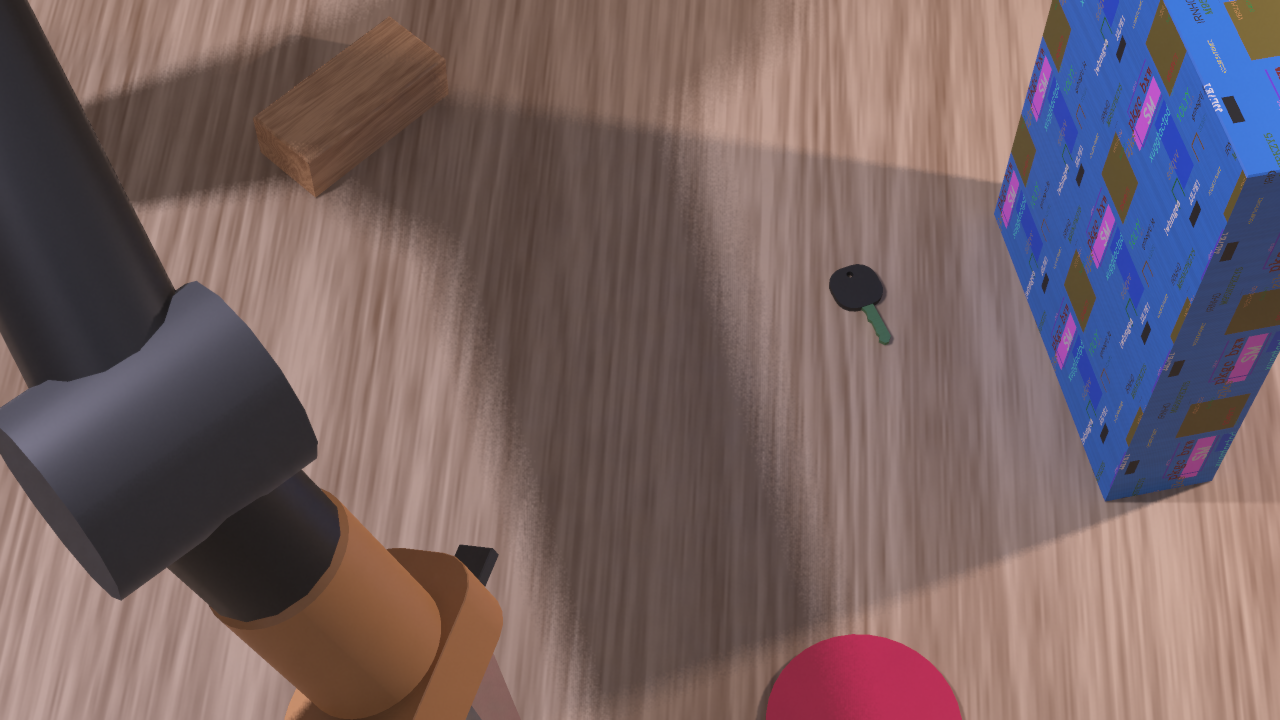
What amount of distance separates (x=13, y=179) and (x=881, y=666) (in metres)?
0.549

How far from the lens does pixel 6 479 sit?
107.8 cm

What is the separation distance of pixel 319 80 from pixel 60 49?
0.574 feet

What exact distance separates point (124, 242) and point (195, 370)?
0.158 ft

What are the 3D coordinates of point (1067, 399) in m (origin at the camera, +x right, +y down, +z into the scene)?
(0.231, 0.021, 1.109)

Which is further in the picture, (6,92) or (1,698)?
(1,698)

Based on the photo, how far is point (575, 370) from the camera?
1119mm

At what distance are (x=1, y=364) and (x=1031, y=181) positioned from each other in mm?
567

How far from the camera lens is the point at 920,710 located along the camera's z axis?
1012 mm

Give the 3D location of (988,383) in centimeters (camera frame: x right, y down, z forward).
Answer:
(19.0, 1.3, 111.8)

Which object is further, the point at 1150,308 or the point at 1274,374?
the point at 1274,374

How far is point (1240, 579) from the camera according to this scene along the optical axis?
105.7cm

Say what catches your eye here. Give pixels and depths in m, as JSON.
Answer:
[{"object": "key", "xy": [860, 295], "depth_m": 1.143}]

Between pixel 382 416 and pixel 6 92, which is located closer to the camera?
pixel 6 92

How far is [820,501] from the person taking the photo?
1078 millimetres

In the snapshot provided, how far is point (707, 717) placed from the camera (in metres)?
1.013

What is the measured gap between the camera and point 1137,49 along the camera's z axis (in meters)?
0.929

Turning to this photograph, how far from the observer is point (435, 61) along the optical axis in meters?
1.189
